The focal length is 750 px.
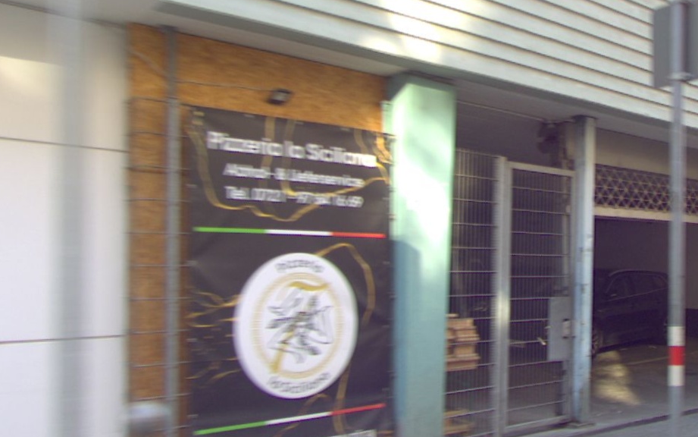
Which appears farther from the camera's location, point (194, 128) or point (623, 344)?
point (623, 344)

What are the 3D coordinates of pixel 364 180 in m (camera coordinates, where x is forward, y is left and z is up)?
(5.84, -0.13, 0.28)

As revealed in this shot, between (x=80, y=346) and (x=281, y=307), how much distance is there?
1.28 metres

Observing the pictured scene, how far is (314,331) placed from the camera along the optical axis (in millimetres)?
5540

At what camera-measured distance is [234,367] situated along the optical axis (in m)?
5.13

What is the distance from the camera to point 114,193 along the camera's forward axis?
16.8 ft

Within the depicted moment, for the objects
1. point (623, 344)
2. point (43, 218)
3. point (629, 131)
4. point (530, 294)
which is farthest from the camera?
point (623, 344)

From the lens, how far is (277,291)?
17.7 ft

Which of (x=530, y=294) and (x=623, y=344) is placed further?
(x=623, y=344)

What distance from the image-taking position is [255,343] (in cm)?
527

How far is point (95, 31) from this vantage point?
186 cm

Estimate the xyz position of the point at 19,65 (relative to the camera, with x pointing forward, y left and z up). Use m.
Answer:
(4.87, 1.93, 0.86)

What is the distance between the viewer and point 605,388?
9.33 metres

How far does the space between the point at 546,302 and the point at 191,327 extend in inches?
136

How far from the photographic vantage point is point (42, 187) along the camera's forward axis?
4.89 m

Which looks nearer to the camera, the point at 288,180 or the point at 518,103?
the point at 288,180

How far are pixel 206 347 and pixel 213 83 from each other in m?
1.71

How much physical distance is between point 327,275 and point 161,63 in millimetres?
1775

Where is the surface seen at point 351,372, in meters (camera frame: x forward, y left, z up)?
(5.65, -0.02, -1.11)

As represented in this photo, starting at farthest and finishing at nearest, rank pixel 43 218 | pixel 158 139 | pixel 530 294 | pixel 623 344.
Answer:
pixel 623 344, pixel 530 294, pixel 158 139, pixel 43 218

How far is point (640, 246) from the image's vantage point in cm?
1631

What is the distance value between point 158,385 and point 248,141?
1.65 meters

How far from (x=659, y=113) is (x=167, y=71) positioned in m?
4.84
